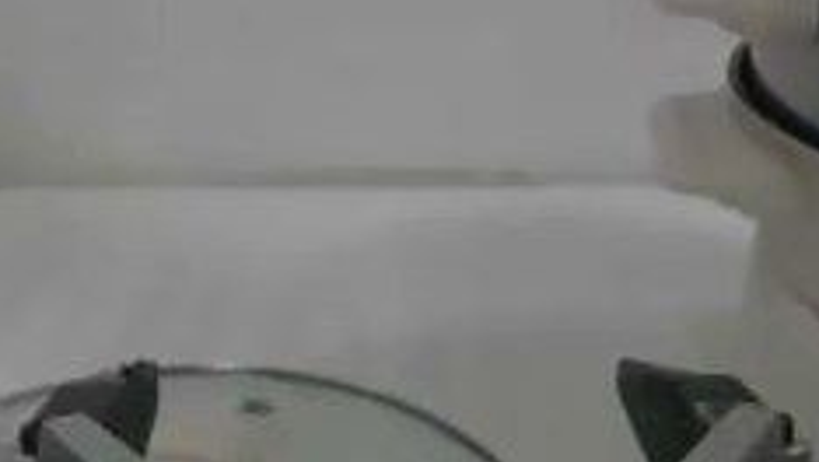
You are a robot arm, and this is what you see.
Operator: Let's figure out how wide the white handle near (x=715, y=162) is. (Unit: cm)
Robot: 2.8 cm
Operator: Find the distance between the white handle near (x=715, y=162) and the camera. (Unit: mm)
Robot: 368 mm
